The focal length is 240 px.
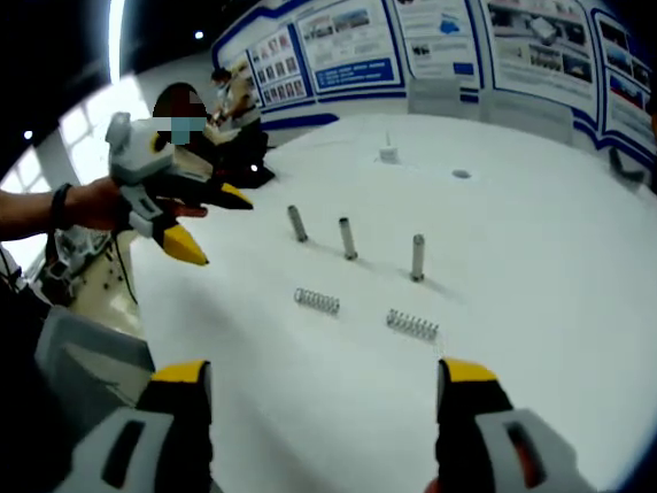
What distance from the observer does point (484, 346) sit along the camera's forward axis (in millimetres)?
177

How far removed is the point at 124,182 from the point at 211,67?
4.942 m

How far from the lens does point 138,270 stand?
0.423 m

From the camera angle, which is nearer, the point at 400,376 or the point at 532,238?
the point at 400,376

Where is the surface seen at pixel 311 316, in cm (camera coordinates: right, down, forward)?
(-1.8, 7.5, 25.2)

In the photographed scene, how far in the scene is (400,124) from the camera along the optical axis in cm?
80.5

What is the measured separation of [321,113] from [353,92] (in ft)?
1.932

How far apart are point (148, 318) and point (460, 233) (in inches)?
19.30

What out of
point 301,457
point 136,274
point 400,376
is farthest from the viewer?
point 136,274

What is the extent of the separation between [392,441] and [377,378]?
0.060 m

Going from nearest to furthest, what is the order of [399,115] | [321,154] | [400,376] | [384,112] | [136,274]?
[400,376]
[136,274]
[321,154]
[399,115]
[384,112]

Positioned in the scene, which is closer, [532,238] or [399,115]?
[532,238]

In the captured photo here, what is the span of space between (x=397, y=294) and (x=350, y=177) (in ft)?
1.055

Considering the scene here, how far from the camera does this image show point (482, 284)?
0.228 meters

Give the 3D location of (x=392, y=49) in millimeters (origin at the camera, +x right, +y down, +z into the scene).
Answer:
(582, -1781, 1592)

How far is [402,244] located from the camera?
12.16 inches

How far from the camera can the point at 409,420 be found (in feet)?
0.486

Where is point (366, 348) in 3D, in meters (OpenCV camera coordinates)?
(0.036, 0.095, 0.210)

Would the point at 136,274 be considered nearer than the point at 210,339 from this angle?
No

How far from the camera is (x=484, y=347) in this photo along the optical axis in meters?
0.176

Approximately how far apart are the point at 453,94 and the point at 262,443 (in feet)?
6.803

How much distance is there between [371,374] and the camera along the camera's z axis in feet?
0.619

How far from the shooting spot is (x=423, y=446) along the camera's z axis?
12.7 cm
